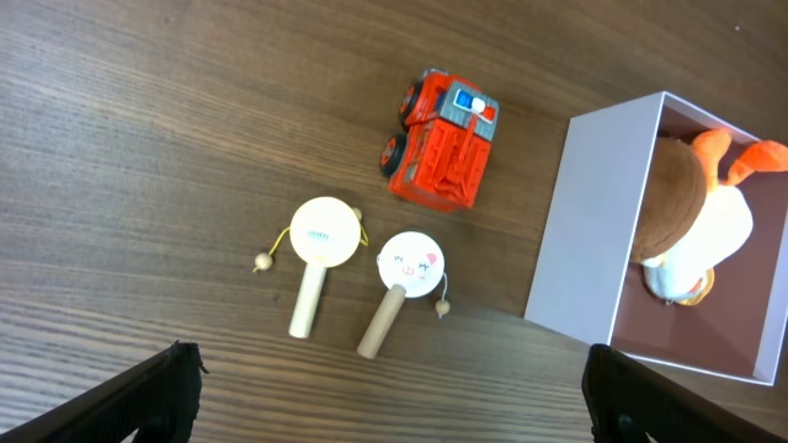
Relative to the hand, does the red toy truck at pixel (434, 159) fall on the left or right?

right

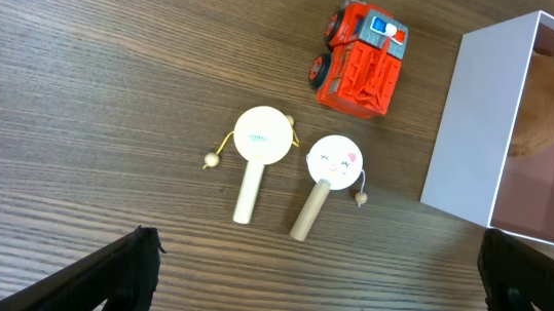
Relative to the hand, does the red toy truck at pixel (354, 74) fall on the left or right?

right

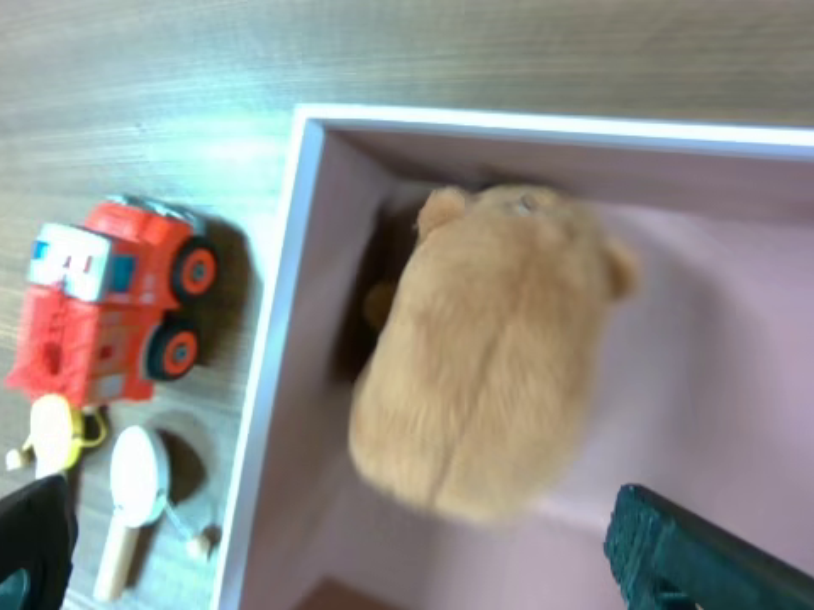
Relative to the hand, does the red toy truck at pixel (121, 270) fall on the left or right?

left

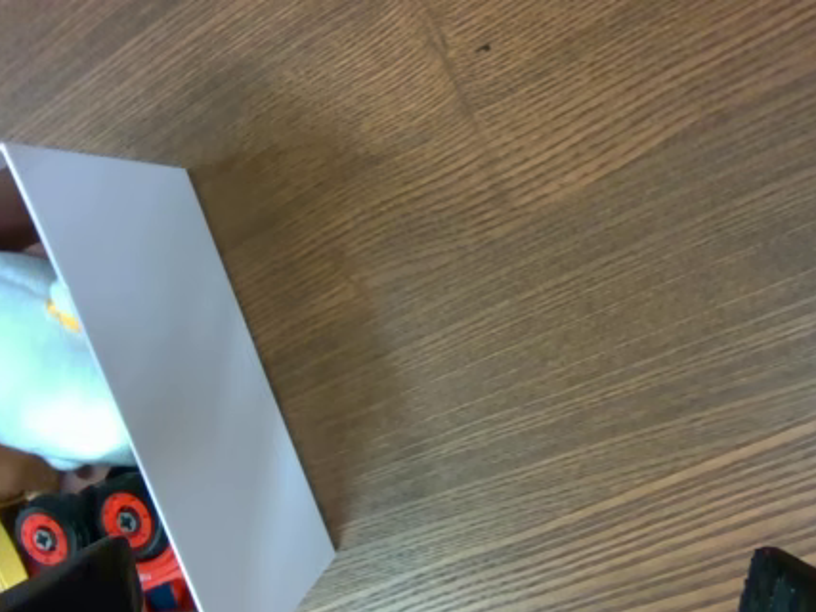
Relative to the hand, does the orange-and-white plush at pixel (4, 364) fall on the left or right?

left

